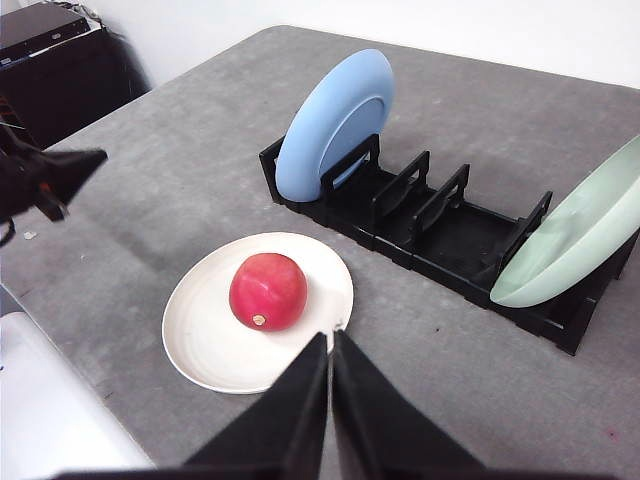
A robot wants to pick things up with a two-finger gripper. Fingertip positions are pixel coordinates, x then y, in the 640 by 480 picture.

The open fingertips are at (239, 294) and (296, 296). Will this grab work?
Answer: No

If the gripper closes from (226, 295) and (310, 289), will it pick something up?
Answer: Yes

